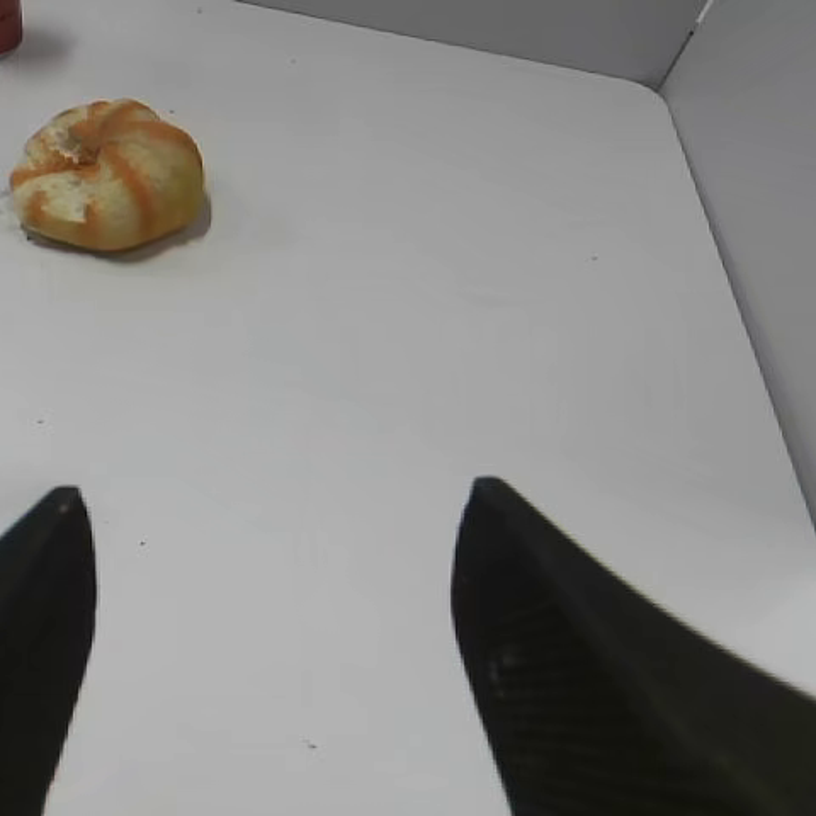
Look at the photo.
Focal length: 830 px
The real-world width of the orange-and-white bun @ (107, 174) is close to 4 inches.
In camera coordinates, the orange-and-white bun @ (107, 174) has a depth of 17 inches.
